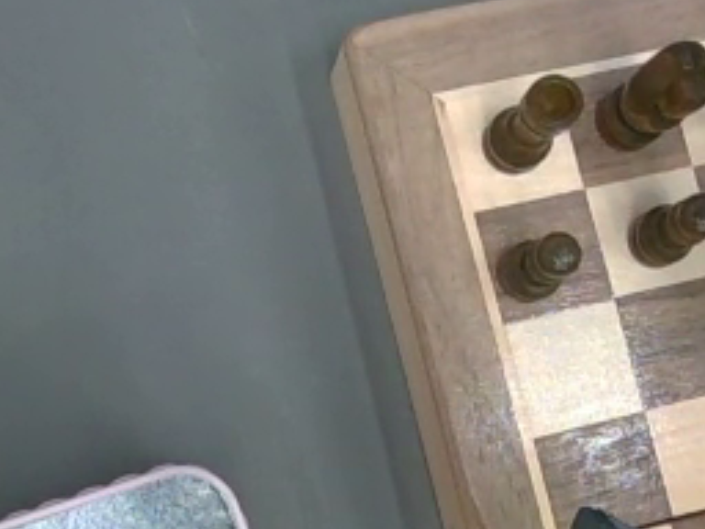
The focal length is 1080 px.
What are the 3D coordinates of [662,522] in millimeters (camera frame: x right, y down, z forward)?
(79, 66, 277)

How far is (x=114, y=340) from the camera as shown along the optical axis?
285mm

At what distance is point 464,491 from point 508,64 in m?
0.112

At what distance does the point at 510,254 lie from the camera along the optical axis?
27.7cm

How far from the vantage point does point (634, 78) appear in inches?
10.87

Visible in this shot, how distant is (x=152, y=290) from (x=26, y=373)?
0.041 meters

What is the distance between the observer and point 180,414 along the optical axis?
0.284 metres

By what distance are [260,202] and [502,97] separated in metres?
0.070

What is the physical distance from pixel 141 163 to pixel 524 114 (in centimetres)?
10.3

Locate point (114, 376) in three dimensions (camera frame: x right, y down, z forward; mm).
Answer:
(-64, 30, 283)

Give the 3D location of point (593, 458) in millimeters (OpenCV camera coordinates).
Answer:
(61, 50, 276)

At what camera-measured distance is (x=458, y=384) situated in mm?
274

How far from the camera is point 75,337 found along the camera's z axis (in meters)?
0.284

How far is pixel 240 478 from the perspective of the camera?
0.284 meters

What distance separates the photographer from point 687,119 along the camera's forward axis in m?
0.301

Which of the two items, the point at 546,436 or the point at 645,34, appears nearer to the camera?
the point at 546,436

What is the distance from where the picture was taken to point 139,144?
298 millimetres

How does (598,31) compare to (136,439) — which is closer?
(136,439)

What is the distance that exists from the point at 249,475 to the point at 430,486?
0.050 m

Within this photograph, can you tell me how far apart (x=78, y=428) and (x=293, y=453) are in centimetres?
5.8
